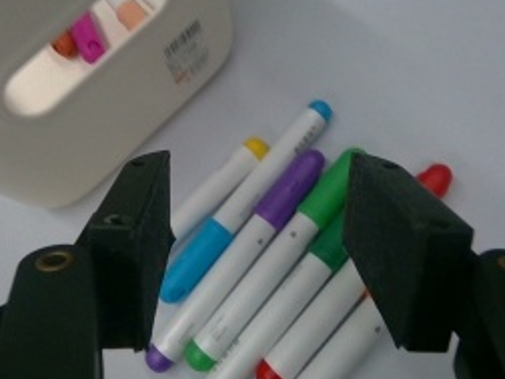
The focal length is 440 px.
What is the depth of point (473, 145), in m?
0.230
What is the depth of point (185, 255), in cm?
22.3
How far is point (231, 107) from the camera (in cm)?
26.7
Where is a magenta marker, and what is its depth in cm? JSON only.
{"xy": [85, 33], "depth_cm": 28.5}
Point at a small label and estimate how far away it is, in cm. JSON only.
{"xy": [185, 53], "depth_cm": 22.8}
